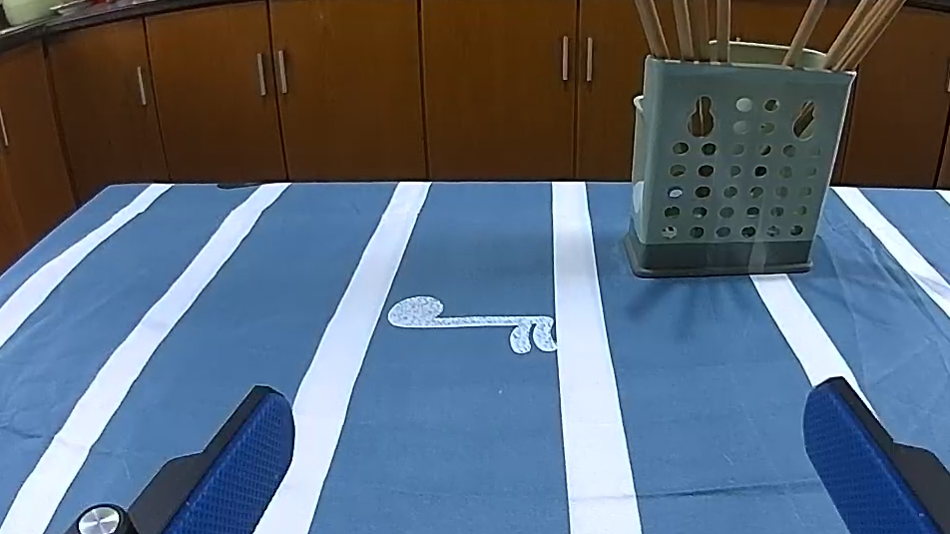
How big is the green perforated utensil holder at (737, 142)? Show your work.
Actual size ≈ 15.4 cm
Opposite edges: (730, 274), (749, 43)
Apparent size = √((749 - 730)² + (274 - 43)²) = 232 px
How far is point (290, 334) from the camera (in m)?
0.324
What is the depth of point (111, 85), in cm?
133.9
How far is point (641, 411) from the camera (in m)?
0.281
